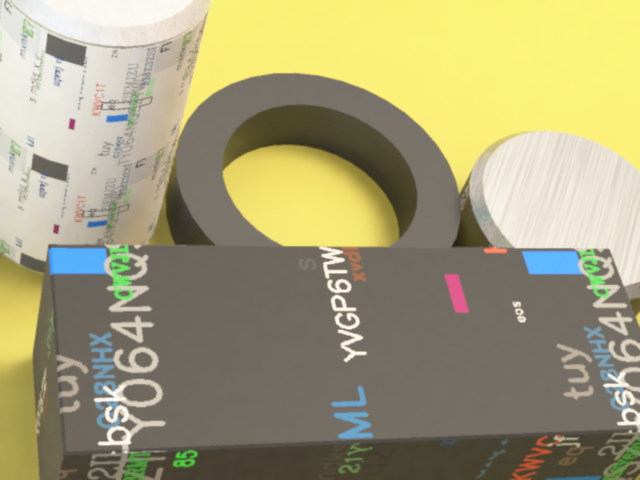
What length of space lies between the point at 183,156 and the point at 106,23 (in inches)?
4.45

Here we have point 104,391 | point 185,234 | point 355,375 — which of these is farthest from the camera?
point 185,234

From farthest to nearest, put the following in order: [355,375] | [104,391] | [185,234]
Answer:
1. [185,234]
2. [355,375]
3. [104,391]

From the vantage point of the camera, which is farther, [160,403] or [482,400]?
[482,400]

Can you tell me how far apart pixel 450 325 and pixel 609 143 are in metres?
0.203

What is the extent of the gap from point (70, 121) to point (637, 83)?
12.34 inches

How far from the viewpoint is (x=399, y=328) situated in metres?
0.406

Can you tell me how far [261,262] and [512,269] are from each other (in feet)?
0.282

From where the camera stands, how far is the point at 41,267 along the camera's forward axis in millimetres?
454

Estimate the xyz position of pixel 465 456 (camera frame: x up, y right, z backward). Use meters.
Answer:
(-0.066, 0.044, -0.397)

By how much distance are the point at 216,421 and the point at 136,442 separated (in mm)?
24

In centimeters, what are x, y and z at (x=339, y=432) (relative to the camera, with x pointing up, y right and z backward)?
(-5.6, 0.6, -37.7)

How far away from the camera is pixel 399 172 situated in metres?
0.514

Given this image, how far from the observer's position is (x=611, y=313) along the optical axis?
17.00 inches

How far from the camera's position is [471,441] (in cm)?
38.9

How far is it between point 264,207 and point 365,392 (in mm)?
137

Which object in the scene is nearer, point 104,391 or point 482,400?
point 104,391

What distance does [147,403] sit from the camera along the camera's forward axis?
0.367 meters

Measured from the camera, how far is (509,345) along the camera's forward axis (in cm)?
41.3

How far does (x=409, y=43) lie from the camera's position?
0.589 meters

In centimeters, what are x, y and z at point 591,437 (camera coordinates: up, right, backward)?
(-6.1, 8.4, -40.2)

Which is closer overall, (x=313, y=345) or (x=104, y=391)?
(x=104, y=391)

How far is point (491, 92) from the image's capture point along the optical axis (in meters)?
0.582
